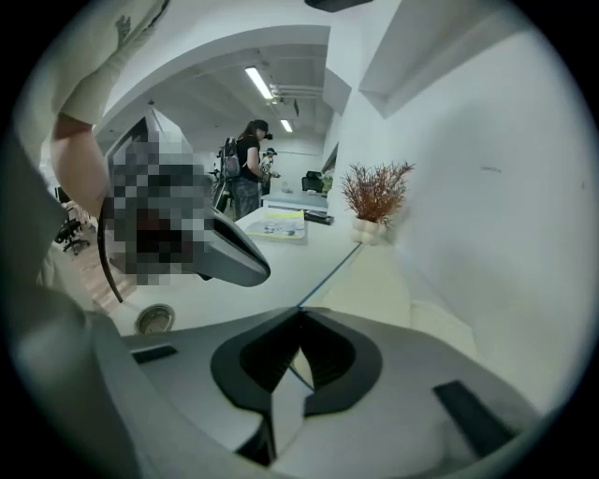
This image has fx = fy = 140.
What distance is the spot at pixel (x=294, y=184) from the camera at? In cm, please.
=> Approx. 508.3 cm.
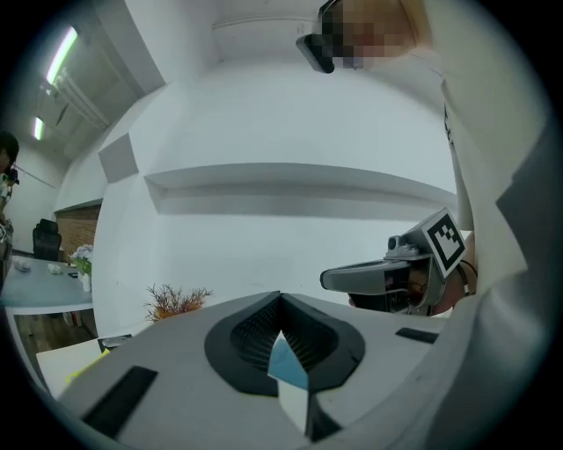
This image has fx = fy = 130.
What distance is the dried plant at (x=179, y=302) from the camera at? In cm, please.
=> Approx. 36.1 cm.
